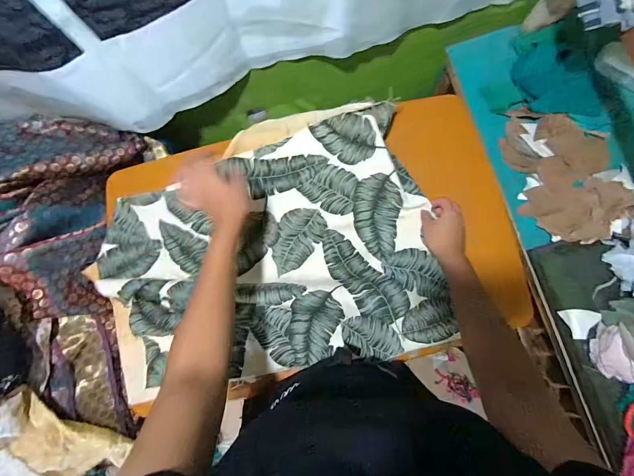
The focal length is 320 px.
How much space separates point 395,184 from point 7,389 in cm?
76.7

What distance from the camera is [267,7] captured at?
0.641 metres

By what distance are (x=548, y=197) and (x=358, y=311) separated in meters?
0.516

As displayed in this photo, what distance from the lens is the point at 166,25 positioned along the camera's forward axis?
0.588 meters

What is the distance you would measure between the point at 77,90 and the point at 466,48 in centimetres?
84.3

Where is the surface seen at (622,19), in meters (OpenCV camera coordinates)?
(0.464, -0.332, 0.489)

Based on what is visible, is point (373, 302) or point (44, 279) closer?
point (373, 302)

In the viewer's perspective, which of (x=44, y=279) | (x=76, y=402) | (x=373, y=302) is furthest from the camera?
(x=76, y=402)

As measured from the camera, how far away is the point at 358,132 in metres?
0.603

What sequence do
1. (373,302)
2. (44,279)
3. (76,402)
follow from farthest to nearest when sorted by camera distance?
(76,402) → (44,279) → (373,302)

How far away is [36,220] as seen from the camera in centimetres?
59.9

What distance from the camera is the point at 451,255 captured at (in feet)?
1.637

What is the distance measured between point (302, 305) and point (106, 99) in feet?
1.861

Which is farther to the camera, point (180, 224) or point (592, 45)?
point (592, 45)

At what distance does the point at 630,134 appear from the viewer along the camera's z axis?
733 mm

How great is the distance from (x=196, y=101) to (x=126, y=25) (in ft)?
0.803

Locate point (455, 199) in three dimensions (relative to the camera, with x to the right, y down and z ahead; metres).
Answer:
(0.319, -0.089, 0.740)

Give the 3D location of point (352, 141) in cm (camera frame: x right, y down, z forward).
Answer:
(6.6, -18.1, 60.5)

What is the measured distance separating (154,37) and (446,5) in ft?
2.043

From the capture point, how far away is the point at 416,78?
0.866m

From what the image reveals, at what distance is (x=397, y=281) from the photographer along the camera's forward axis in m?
0.563

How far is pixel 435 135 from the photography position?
71.8cm
